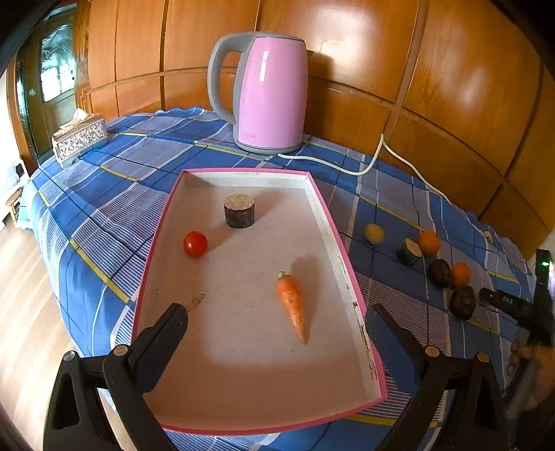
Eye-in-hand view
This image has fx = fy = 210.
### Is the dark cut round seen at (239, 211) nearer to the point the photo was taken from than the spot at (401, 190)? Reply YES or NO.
YES.

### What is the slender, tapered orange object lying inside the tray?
The slender, tapered orange object appears to be a carrot.

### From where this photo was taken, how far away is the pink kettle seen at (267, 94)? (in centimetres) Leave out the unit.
29.7

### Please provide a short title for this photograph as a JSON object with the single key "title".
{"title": "Tabletop Scene Before a Robotic Gripper"}

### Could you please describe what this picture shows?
The picture shows a table with a blue plaid covering, on which a pink-rimmed tray holding a few food-like items stands near a pink kettle and a row of small round objects, with dark gripper parts visible at the bottom edge.

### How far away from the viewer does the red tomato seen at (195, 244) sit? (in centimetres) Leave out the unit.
19.6

